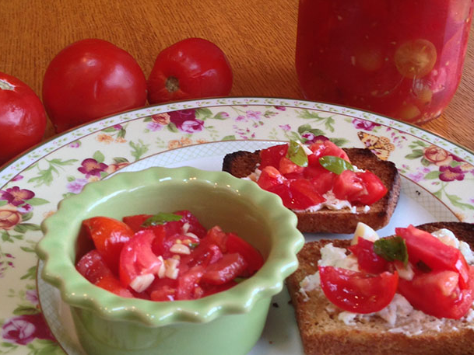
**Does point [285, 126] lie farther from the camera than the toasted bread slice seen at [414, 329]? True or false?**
true

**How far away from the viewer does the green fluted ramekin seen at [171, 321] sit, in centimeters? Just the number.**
42.3

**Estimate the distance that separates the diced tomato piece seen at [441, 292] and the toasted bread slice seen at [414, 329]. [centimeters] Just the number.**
2.0

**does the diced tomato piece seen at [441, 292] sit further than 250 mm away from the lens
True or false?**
true

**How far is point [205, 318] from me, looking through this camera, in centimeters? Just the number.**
42.4

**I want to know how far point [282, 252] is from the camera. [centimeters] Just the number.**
45.8

